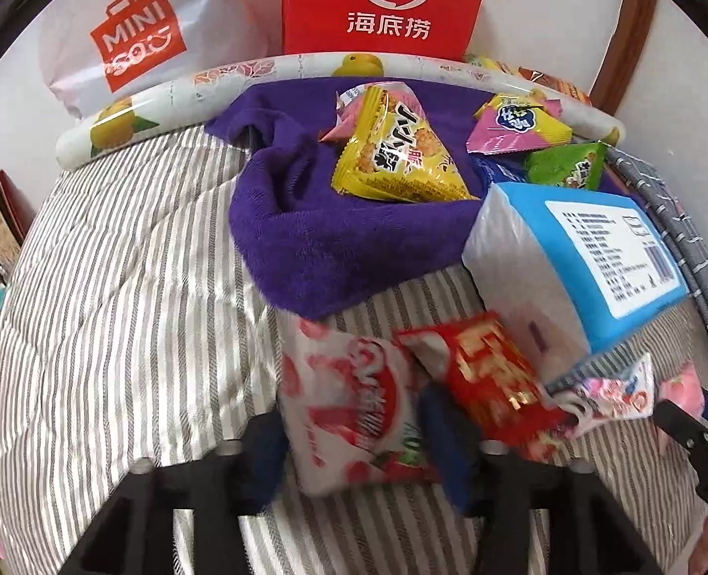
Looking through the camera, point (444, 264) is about 16.3 cm away.
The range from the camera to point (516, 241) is 11.8 cm.
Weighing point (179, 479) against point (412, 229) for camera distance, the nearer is point (179, 479).
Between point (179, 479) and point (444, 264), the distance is 15.5 cm.
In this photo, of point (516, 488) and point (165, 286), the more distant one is point (165, 286).
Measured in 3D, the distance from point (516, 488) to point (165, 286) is 18.0 cm.
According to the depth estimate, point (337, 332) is 11.6 cm from the camera.
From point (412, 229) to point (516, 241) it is 4.8 cm.
